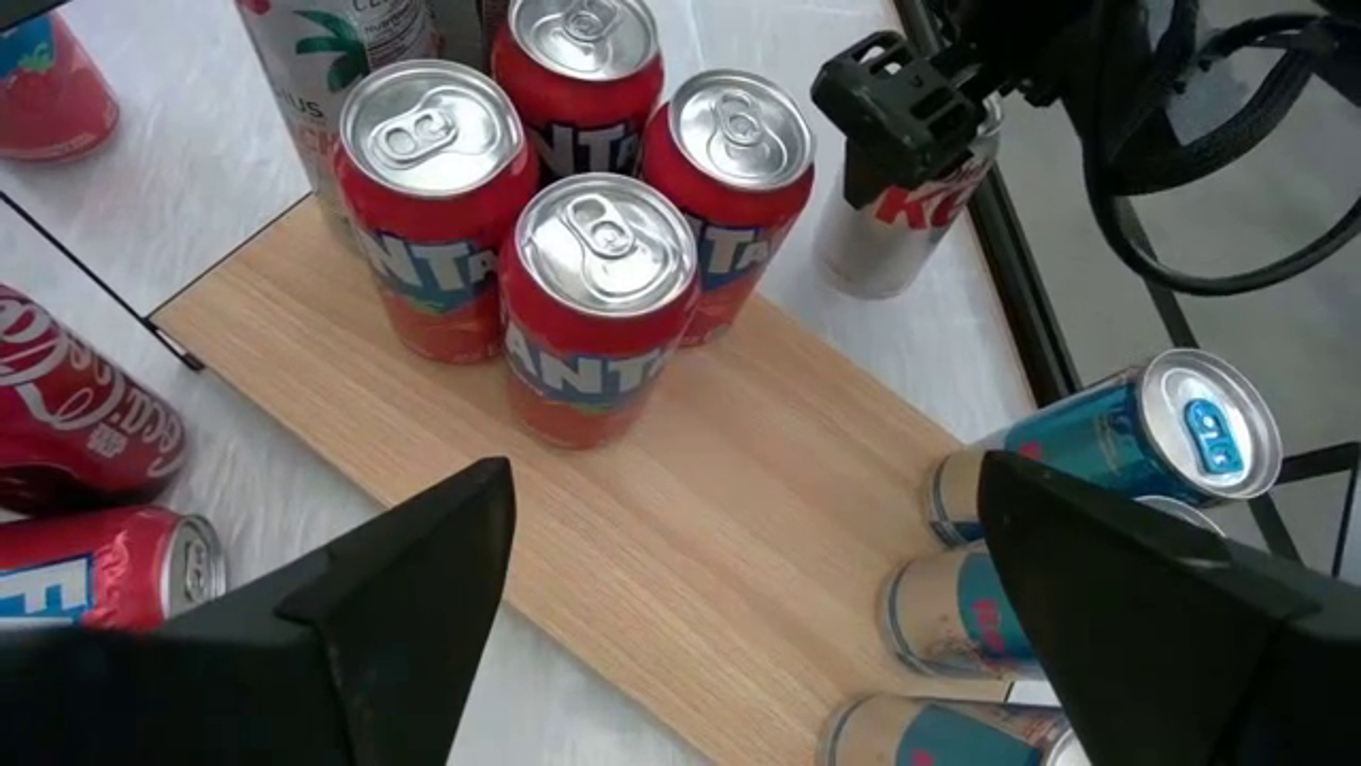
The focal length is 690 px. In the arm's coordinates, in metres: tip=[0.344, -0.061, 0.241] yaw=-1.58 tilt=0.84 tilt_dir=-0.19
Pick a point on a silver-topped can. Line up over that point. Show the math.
Silver-topped can: at (1164, 435)
Where the gripper would land: (606, 638)
Gap right in the image ≈ 0.165 m
Gap up in the image ≈ 0.052 m
Image right, in the arm's axes = (cos(yaw), sin(yaw)) = (cos(-1.58), sin(-1.58)) = (-0.009, -1.000)
Image up, in the arm's axes = (-sin(yaw), cos(yaw)) = (1.000, -0.009)
Move = gap right × image right + gap up × image up = 0.165 × (-0.009, -1.000) + 0.052 × (1.000, -0.009) = (0.051, -0.165) m
Target = tip + move = (0.344, -0.061) + (0.051, -0.165) = (0.395, -0.226) m
Distance to move = √(0.051² + (-0.165)²) = 0.173 m
Lined up already (within 0.02 m)? 0.173 ≥ 0.02, so no
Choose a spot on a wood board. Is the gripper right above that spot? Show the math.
Wood board: at (715, 535)
Where the gripper would land: (606, 638)
Gap right in the image ≈ 0.048 m
Gap up in the image ≈ 0.045 m
Image right, in the arm's axes = (cos(yaw), sin(yaw)) = (cos(-1.58), sin(-1.58)) = (-0.009, -1.000)
Image up, in the arm's axes = (-sin(yaw), cos(yaw)) = (1.000, -0.009)
Move = gap right × image right + gap up × image up = 0.048 × (-0.009, -1.000) + 0.045 × (1.000, -0.009) = (0.045, -0.048) m
Target = tip + move = (0.344, -0.061) + (0.045, -0.048) = (0.389, -0.109) m
Distance to move = √(0.045² + (-0.048)²) = 0.066 m
Lined up (within 0.02 m)? 0.066 ≥ 0.02, so no
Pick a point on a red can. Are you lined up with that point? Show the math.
Red can: at (730, 150)
Where the gripper would land: (606, 638)
Gap right in the image ≈ 0.023 m
Gap up in the image ≈ 0.149 m
Image right, in the arm's axes = (cos(yaw), sin(yaw)) = (cos(-1.58), sin(-1.58)) = (-0.009, -1.000)
Image up, in the arm's axes = (-sin(yaw), cos(yaw)) = (1.000, -0.009)
Move = gap right × image right + gap up × image up = 0.023 × (-0.009, -1.000) + 0.149 × (1.000, -0.009) = (0.149, -0.024) m
Target = tip + move = (0.344, -0.061) + (0.149, -0.024) = (0.493, -0.085) m
Distance to move = √(0.149² + (-0.024)²) = 0.151 m
Lined up (within 0.02 m)? 0.151 ≥ 0.02, so no
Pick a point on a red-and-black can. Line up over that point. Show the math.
Red-and-black can: at (575, 50)
Where the gripper would land: (606, 638)
Gap right in the image ≈ -0.035 m
Gap up in the image ≈ 0.183 m
Image right, in the arm's axes = (cos(yaw), sin(yaw)) = (cos(-1.58), sin(-1.58)) = (-0.009, -1.000)
Image up, in the arm's axes = (-sin(yaw), cos(yaw)) = (1.000, -0.009)
Move = gap right × image right + gap up × image up = -0.035 × (-0.009, -1.000) + 0.183 × (1.000, -0.009) = (0.183, 0.033) m
Target = tip + move = (0.344, -0.061) + (0.183, 0.033) = (0.527, -0.028) m
Distance to move = √(0.183² + 0.033²) = 0.186 m
Lined up already (within 0.02 m)? 0.186 ≥ 0.02, so no
